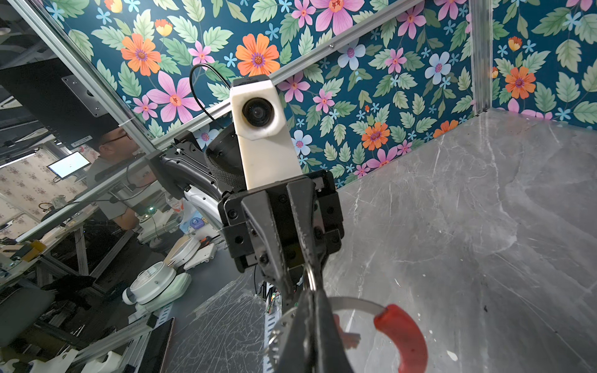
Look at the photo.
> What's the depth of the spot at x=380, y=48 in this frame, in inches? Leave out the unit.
24.8
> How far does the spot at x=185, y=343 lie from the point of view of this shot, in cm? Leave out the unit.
51.9
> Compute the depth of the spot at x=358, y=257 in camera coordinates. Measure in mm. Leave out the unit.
494
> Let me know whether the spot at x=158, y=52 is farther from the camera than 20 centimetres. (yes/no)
yes
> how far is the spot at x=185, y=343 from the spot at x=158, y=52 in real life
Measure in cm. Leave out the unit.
69.3
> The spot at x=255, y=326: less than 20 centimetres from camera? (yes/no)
no
